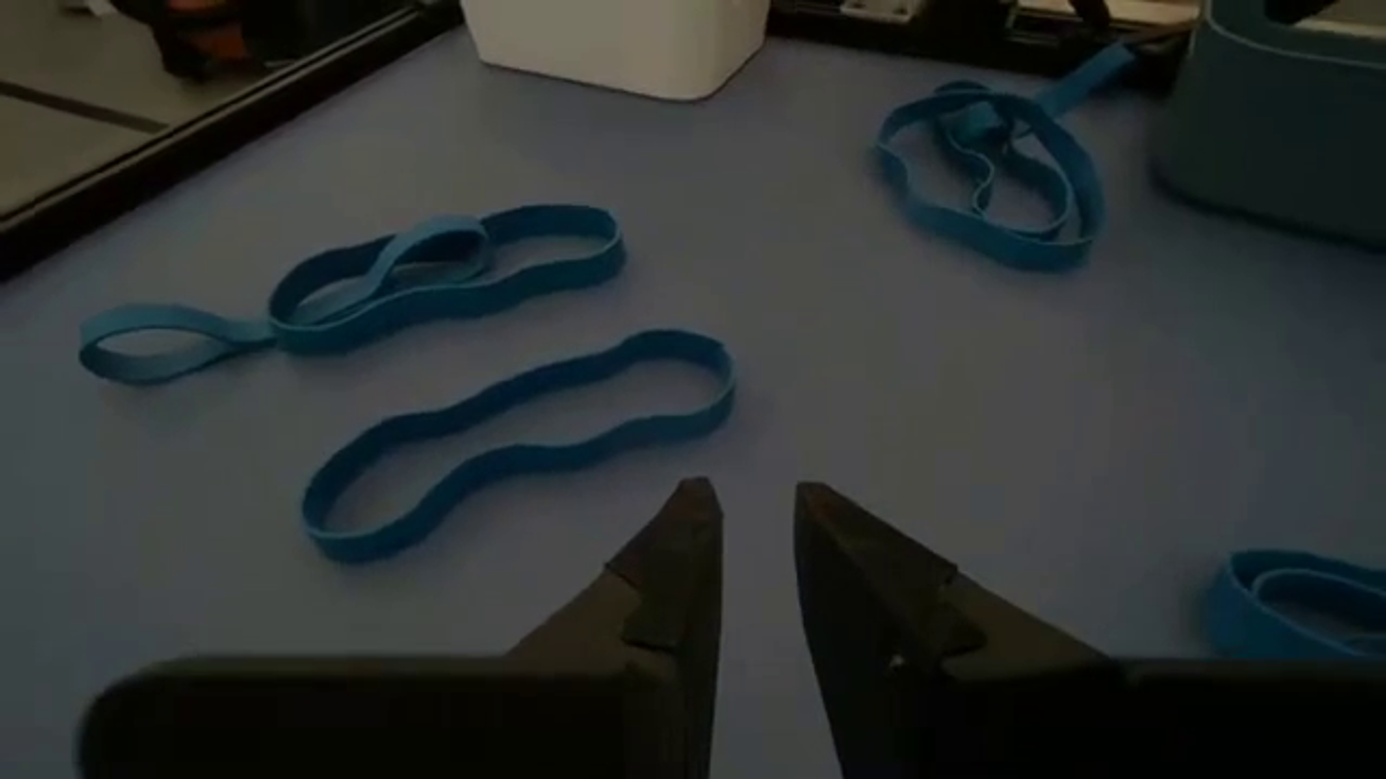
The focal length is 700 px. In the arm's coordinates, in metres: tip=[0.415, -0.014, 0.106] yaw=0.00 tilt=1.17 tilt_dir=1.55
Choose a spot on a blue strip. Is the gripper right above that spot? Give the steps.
Blue strip: at (979, 120)
Going straight down, the gripper lands at: (724, 759)
Error right in the picture ≈ 0.140 m
Error up in the picture ≈ 0.304 m
Picture right, in the arm's axes = (cos(yaw), sin(yaw)) = (cos(0.00), sin(0.00)) = (1.000, 0.000)
Picture up, in the arm's axes = (-sin(yaw), cos(yaw)) = (0.000, 1.000)
Move = error right * picture right + error up * picture up = 0.140 * (1.000, 0.000) + 0.304 * (0.000, 1.000) = (0.140, 0.304) m
Goal = tip + move = (0.415, -0.014) + (0.140, 0.304) = (0.555, 0.290) m
Distance to move = sqrt(0.140^2 + 0.304^2) = 0.335 m
Lined up (within 0.02 m)? 0.335 >= 0.02, so no
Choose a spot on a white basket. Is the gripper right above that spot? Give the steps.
White basket: at (652, 46)
Going straight down, the gripper lands at: (724, 759)
Error right in the picture ≈ -0.038 m
Error up in the picture ≈ 0.383 m
Picture right, in the arm's axes = (cos(yaw), sin(yaw)) = (cos(0.00), sin(0.00)) = (1.000, 0.000)
Picture up, in the arm's axes = (-sin(yaw), cos(yaw)) = (0.000, 1.000)
Move = error right * picture right + error up * picture up = -0.038 * (1.000, 0.000) + 0.383 * (0.000, 1.000) = (-0.038, 0.383) m
Goal = tip + move = (0.415, -0.014) + (-0.038, 0.383) = (0.377, 0.369) m
Distance to move = sqrt((-0.038)^2 + 0.383^2) = 0.385 m
Lined up (within 0.02 m)? 0.385 >= 0.02, so no
